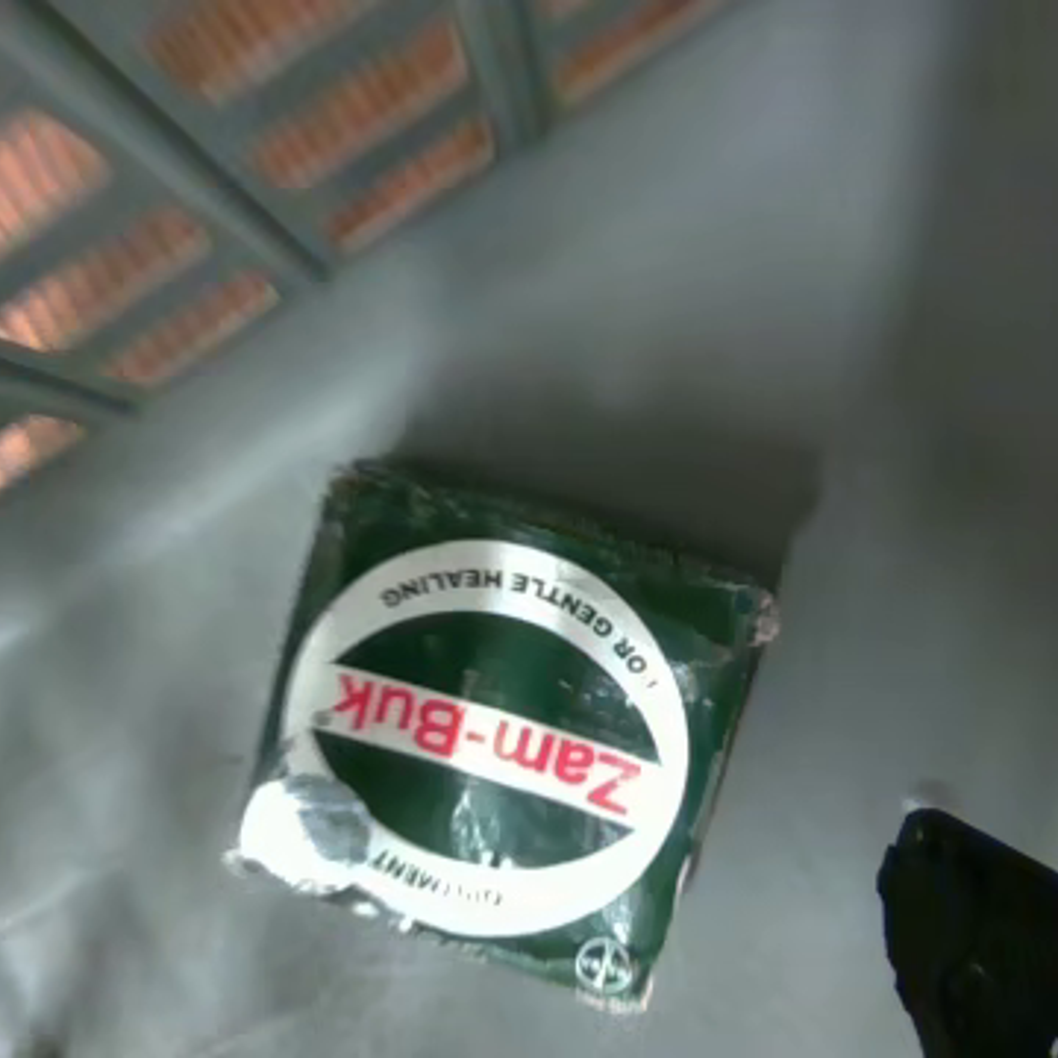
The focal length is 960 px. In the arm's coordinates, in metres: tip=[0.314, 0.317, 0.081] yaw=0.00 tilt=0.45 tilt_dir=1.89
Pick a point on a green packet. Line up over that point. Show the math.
Green packet: pixel (518, 659)
Where the gripper would land: (448, 758)
Error right in the image ≈ 0.009 m
Error up in the image ≈ 0.014 m
Image right, in the arm's axes = (cos(yaw), sin(yaw)) = (cos(0.00), sin(0.00)) = (1.000, 0.000)
Image up, in the arm's axes = (-sin(yaw), cos(yaw)) = (0.000, 1.000)
Move = error right · image right + error up · image up = 0.009 · (1.000, 0.000) + 0.014 · (0.000, 1.000) = (0.009, 0.014) m
Goal = tip + move = (0.314, 0.317) + (0.009, 0.014) = (0.323, 0.331) m
Length of the move = √(0.009² + 0.014²) = 0.017 m
Lined up to begin with (within 0.02 m)? 0.017 < 0.02, so yes
